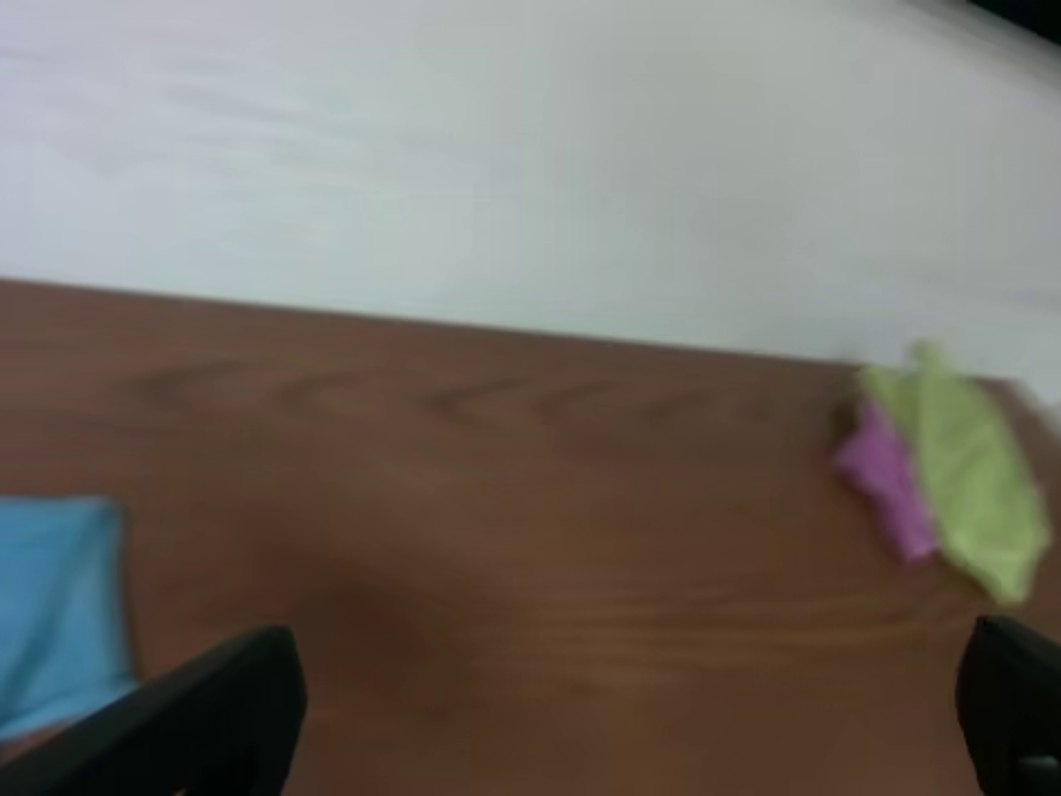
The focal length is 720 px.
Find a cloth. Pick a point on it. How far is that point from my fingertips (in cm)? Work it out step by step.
Where the fingertips would meet: pixel (611, 653), depth ≈ 9.5 cm
Cloth: pixel (973, 472), depth ≈ 70.9 cm
Ahead = object depth − fingertip depth = 70.9 − 9.5 = 61.4 cm
Right of the fingertips ≈ 35.3 cm
Down from the fingertips ≈ 3.8 cm
Straight-line distance = √(ahead² + right² + down²) = √(61.4² + 35.3² + 3.8²) = 70.9 cm
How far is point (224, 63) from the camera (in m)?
0.486
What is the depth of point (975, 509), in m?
0.705
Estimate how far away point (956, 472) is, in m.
0.706
